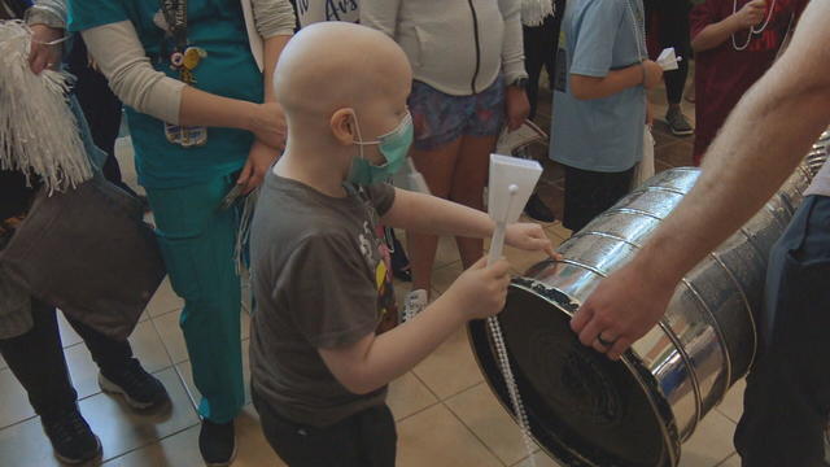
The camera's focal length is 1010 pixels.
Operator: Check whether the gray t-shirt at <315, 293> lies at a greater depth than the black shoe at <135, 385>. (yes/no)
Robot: No.
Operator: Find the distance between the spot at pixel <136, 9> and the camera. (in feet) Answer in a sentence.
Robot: The range from the camera to the spot at pixel <136, 9> is 6.3 ft.
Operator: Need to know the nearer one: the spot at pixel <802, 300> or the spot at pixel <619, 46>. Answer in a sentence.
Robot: Between the spot at pixel <619, 46> and the spot at pixel <802, 300>, the nearer to the camera turns out to be the spot at pixel <802, 300>.
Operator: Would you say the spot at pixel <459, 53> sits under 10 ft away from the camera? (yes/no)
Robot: Yes.
